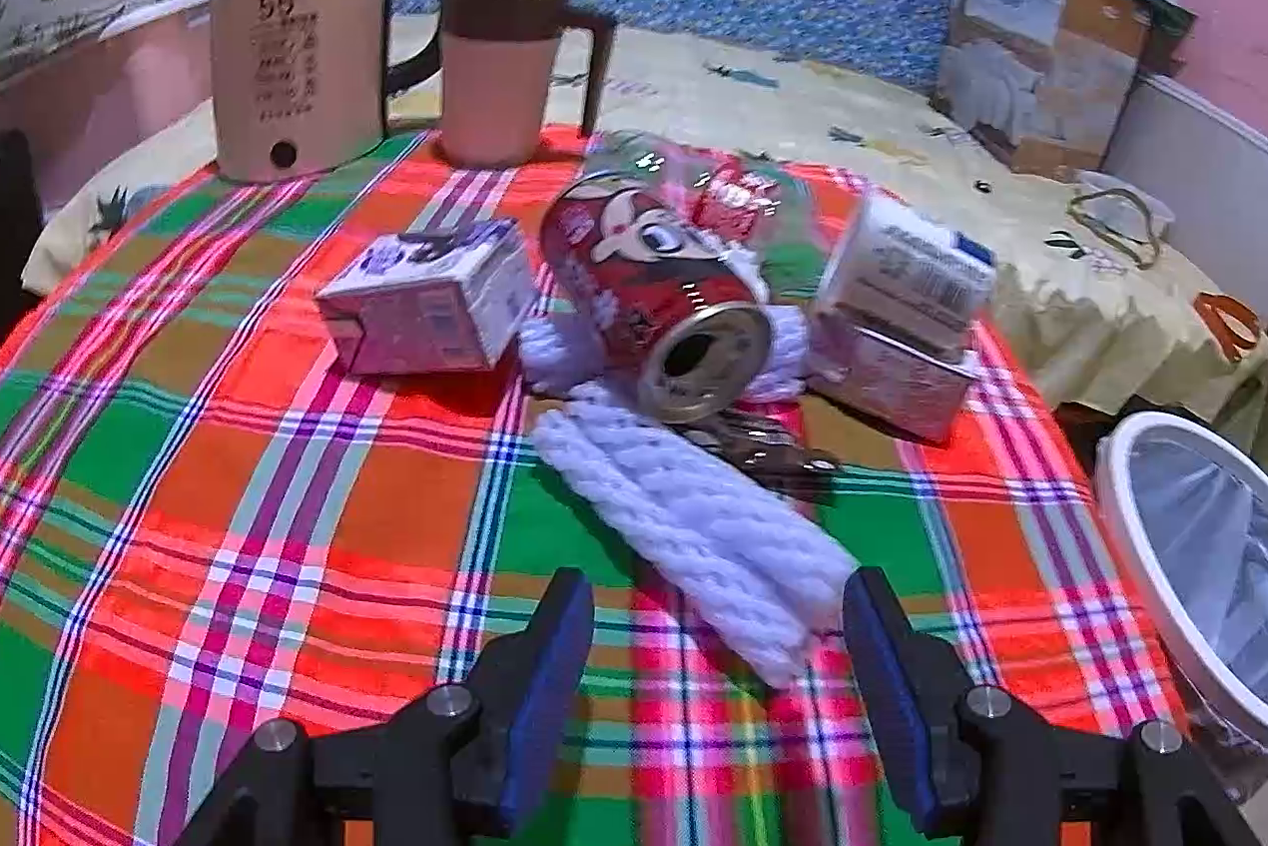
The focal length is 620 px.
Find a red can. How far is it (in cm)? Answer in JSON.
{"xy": [682, 324], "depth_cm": 17.1}
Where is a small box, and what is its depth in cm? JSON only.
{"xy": [426, 301], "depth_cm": 18.5}
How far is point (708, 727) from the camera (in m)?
0.151
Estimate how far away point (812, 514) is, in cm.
21.5
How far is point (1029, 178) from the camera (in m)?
1.135
